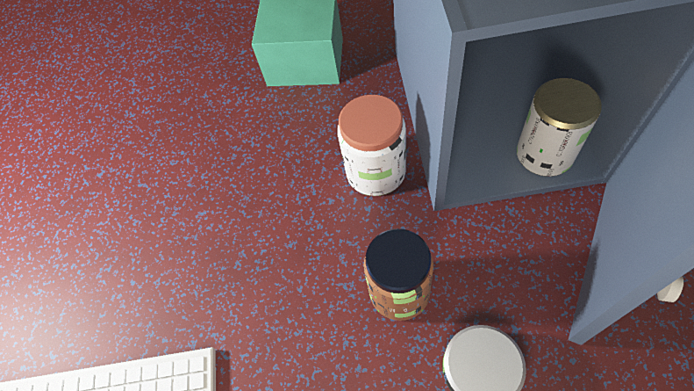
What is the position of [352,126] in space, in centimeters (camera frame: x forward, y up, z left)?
(57.9, 8.2, -0.6)

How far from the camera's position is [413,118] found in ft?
2.295

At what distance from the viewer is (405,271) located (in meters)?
0.492

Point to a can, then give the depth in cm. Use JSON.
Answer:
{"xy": [483, 367], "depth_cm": 51.3}

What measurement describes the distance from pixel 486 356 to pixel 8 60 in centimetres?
93.7

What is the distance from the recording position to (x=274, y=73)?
0.757 m

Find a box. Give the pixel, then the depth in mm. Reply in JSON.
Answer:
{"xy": [298, 39], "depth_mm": 700}

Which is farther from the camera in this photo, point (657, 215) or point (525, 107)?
point (525, 107)

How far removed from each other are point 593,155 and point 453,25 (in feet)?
1.200

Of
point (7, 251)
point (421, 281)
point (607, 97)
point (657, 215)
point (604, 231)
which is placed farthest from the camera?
point (7, 251)

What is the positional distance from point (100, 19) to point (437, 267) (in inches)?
30.09

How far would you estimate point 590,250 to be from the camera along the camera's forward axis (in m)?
0.589

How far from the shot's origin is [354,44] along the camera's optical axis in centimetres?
80.8

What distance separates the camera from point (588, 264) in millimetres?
577

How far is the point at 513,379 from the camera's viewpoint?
504mm

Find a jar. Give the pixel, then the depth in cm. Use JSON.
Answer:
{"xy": [373, 144], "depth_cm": 56.4}

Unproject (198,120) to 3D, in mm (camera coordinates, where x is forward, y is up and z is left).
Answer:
(766, 116, 231)

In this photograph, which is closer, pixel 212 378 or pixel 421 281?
pixel 421 281

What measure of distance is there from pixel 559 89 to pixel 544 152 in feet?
0.249

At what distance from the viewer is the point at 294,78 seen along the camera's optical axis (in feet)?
2.509
